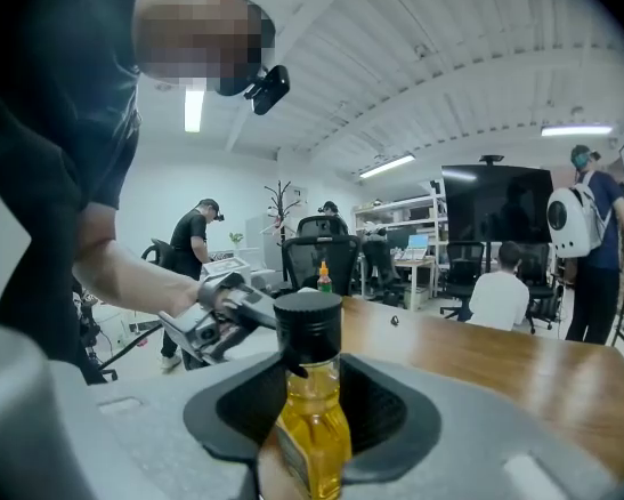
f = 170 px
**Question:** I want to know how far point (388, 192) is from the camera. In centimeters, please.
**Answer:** approximately 428.4 centimeters

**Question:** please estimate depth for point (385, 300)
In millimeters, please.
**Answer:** approximately 2592 millimeters

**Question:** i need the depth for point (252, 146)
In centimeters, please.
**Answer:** approximately 293.9 centimeters

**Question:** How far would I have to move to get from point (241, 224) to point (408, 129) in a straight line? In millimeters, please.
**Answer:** approximately 3268 millimeters

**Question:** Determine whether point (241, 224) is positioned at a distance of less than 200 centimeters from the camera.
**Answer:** no

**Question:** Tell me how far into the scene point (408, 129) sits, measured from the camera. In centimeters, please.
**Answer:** approximately 244.2 centimeters

